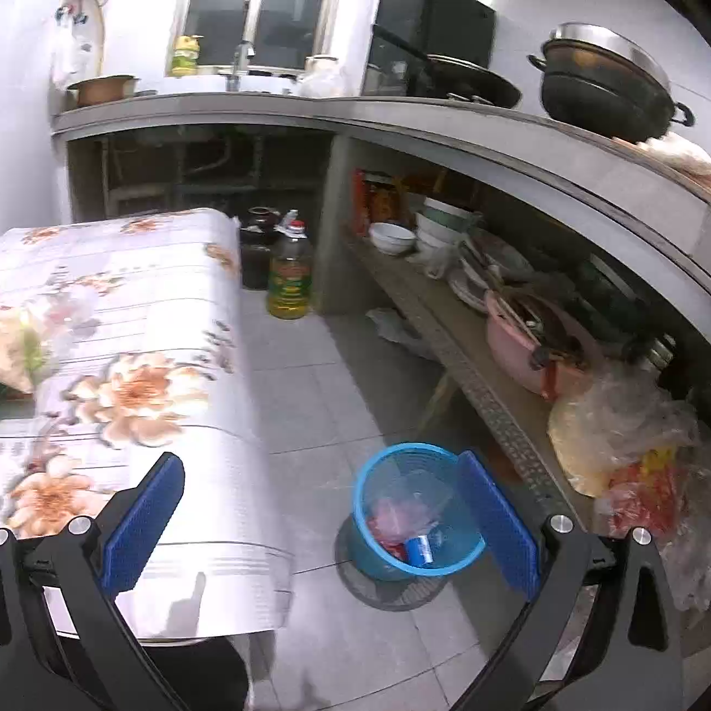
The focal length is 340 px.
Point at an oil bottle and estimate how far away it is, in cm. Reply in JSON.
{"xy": [292, 252], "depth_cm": 107.0}
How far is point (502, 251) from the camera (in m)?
0.676
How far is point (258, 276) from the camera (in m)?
1.272
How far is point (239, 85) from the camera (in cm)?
109.8
